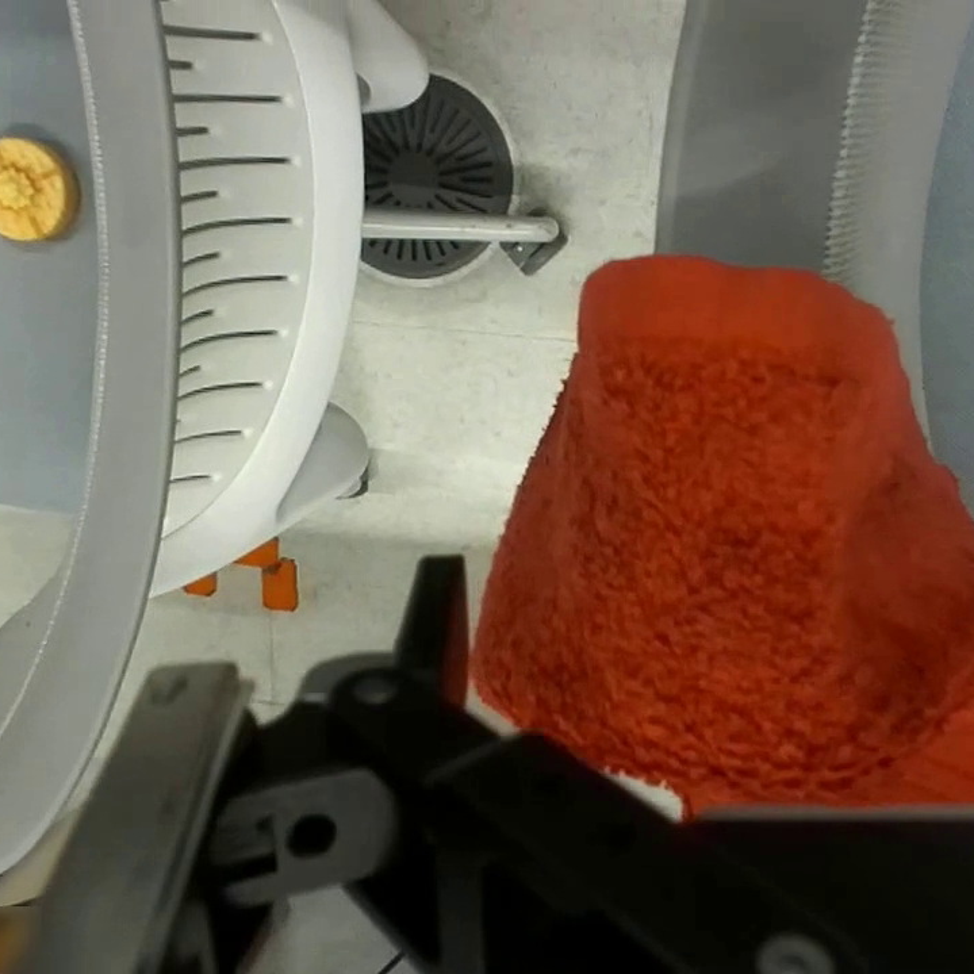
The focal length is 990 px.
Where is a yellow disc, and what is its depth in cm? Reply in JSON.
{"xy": [20, 177], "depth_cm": 70.4}
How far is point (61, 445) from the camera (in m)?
0.770
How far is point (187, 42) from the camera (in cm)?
57.4
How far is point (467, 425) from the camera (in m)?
1.192
